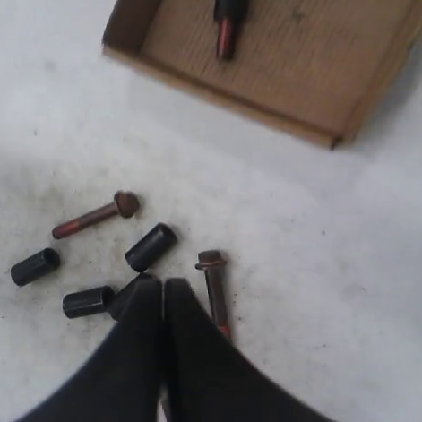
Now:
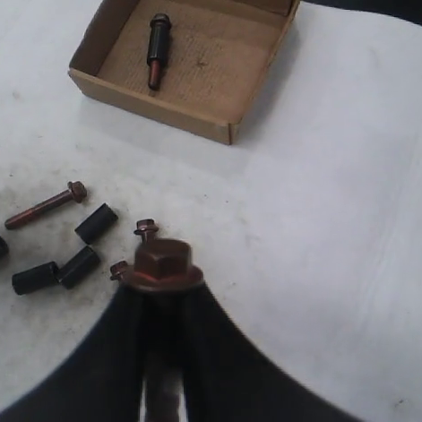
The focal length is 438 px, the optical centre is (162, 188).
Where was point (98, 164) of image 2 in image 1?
[153, 165]
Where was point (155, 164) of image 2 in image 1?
[225, 170]
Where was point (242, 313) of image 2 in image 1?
[330, 382]
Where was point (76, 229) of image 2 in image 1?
[127, 257]
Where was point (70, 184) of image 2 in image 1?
[116, 196]
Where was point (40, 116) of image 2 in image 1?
[83, 94]
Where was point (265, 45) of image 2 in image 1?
out of view
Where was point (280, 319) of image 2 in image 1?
[381, 398]
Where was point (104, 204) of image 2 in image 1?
[158, 225]
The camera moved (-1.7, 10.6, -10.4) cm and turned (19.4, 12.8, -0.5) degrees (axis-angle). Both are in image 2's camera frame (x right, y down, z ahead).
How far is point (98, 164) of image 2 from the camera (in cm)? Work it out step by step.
Match in image 1: (153, 165)
Lens distortion: small
Without the rotation = (153, 165) rotated by (-19.4, -12.8, 0.5) degrees = (49, 319)
Disparity in y = 319 - 164 = 155 px
Pixels from centre = 319 - 188 = 131 px
Depth = (focal length × move down - pixels from centre × move ahead) / disparity = (438 × 10.6 - 131 × (-10.4)) / 155 = (4642.8 - (-1362.4)) / 155 = 6005.2 / 155 = 38.7 cm
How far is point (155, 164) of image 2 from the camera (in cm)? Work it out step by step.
Match in image 1: (225, 170)
Lens distortion: small
Without the rotation = (225, 170) rotated by (-19.4, -12.8, 0.5) degrees = (126, 323)
Disparity in y = 323 - 164 = 159 px
Pixels from centre = 323 - 188 = 135 px
Depth = (focal length × move down - pixels from centre × move ahead) / disparity = (438 × 10.6 - 135 × (-10.4)) / 159 = (4642.8 - (-1404)) / 159 = 6046.8 / 159 = 38.0 cm
